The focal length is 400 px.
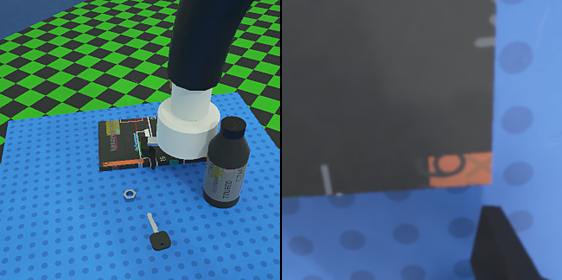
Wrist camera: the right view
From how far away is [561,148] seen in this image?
0.112m

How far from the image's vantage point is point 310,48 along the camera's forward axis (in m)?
0.083

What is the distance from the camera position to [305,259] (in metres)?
0.124

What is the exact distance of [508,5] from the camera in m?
0.093

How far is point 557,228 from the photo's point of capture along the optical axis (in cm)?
12.5

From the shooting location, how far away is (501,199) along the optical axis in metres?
0.118

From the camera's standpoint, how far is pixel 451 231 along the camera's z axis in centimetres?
12.3

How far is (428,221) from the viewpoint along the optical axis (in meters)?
0.120

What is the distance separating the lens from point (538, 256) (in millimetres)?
130
